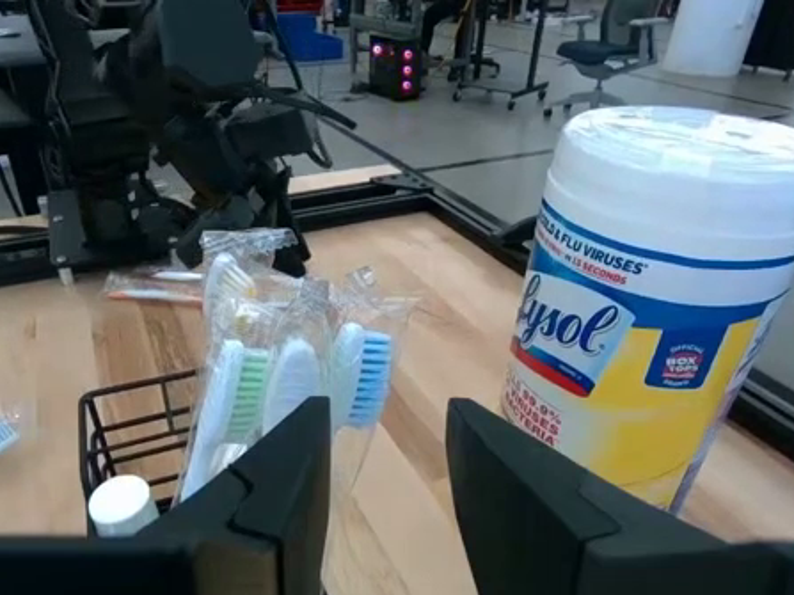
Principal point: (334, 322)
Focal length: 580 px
In millimetres, what are the coordinates of the small white-capped tube in a camera-aligned frame (x right, y down, z forward) whose origin is the gripper's fingertip point? Answer: -89, 49, 103
Quick one: the canister relative to the gripper fingertips, in millimetres, axes x right, y down, z forward? Answer: 121, -26, 114
